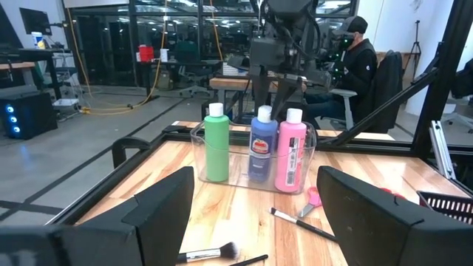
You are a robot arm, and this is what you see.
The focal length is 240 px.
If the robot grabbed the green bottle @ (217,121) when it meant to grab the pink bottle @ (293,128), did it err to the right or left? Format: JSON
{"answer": "left"}

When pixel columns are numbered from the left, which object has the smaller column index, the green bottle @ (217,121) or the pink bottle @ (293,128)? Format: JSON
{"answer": "the green bottle"}

